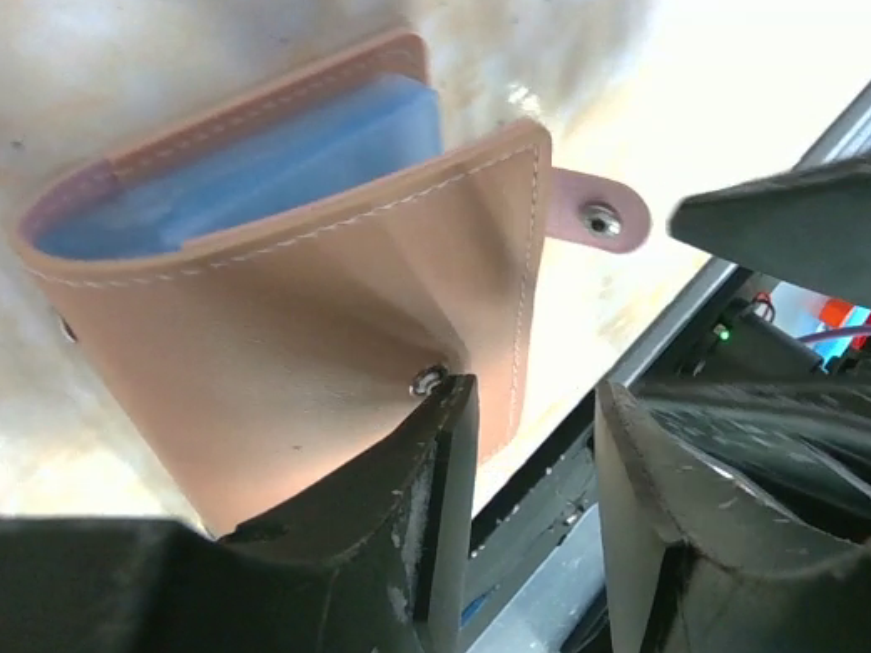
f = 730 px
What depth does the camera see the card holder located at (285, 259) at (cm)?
10.3
